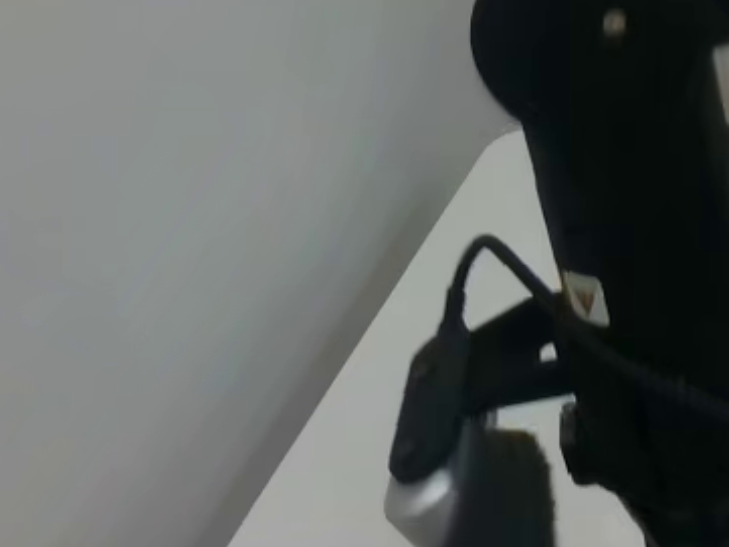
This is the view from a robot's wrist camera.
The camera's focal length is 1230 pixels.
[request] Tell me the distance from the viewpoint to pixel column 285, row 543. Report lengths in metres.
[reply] Approx. 0.847 metres.
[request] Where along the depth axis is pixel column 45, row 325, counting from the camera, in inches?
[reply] Approx. 32.5 inches.
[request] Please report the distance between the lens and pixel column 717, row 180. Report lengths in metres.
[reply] Approx. 0.378 metres.
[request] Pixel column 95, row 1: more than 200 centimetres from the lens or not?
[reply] No.
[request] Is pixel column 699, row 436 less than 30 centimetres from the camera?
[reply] No.
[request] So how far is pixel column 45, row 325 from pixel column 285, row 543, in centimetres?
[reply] Approx. 21.8 centimetres.
